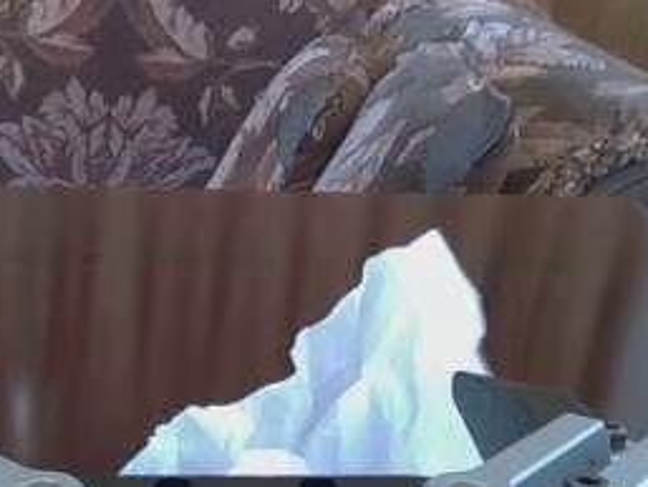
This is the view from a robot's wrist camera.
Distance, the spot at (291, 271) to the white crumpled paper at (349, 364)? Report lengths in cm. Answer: 13.0
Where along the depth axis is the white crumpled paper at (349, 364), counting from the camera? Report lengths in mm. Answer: 285
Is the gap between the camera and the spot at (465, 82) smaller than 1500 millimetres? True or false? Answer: True.
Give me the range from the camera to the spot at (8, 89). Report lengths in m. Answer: 1.262
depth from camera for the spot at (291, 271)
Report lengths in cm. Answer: 41.1
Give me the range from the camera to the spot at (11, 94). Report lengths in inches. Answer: 49.7
